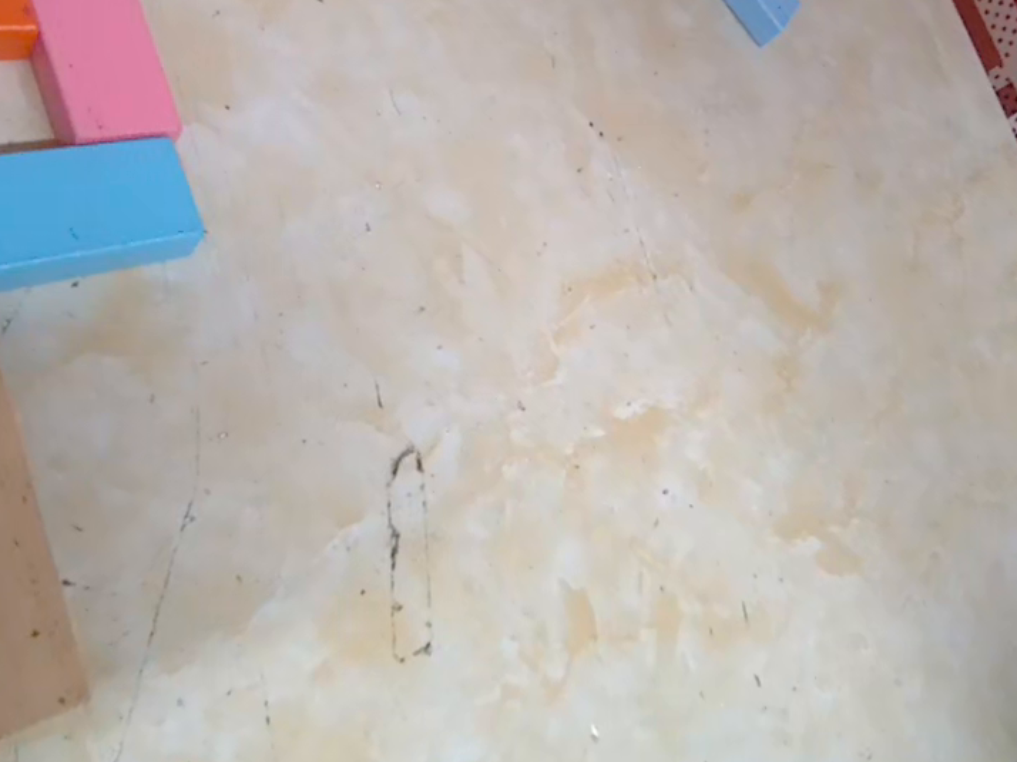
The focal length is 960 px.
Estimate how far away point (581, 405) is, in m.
0.328
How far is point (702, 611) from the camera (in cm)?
33.0
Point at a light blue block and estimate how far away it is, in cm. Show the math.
Position in the image: (51, 210)
Edges: (60, 147), (83, 275)
Size in the image = √((83 − 60)² + (275 − 147)²) = 130 px
Physical size ≈ 3.1 cm
Distance from the camera = focal length × physical size ÷ size in the image = 960 × 3.1 ÷ 130 = 22.9 cm
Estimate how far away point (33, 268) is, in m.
0.231
